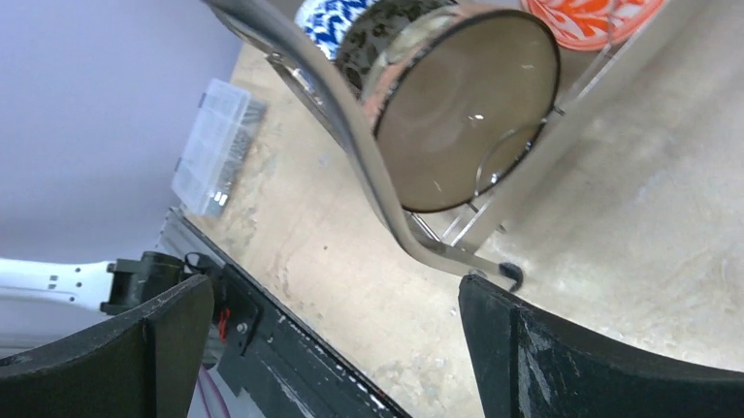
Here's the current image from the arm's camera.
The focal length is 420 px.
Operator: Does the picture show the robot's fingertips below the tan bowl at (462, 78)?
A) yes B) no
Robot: A
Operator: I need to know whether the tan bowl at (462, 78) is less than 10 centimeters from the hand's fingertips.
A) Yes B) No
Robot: B
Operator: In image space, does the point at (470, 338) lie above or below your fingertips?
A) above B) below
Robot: B
